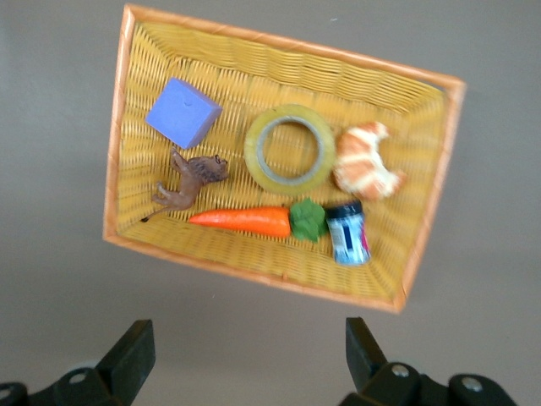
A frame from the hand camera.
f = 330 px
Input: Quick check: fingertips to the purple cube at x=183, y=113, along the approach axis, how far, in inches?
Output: Around 9.3 in.
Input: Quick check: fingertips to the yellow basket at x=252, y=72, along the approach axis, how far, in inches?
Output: Around 11.2 in.
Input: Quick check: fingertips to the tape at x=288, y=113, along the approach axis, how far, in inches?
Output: Around 9.6 in.
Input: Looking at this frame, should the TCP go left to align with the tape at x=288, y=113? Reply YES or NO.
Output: NO.
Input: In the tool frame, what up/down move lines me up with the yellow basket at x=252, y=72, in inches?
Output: Up 7.8 in.
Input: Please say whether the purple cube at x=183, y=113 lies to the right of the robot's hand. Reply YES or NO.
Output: NO.
